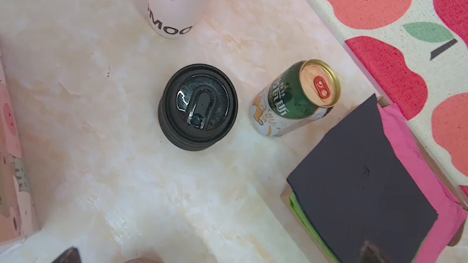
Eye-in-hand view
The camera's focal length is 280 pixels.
How much more must the gripper move forward for its fingers to be level with the round black plastic sip lid at <199, 107>? Roughly is fine. -> The round black plastic sip lid at <199, 107> is 0.21m ahead.
Project the fingertip-to-green-and-gold drink can at <292, 98> vector onto the approach axis: how long is it? Roughly is fine. -> 0.22m along the approach axis.
Relative to my fingertips, how far to the side is the round black plastic sip lid at <199, 107>? Roughly is fine. -> Close to 0.02m left.
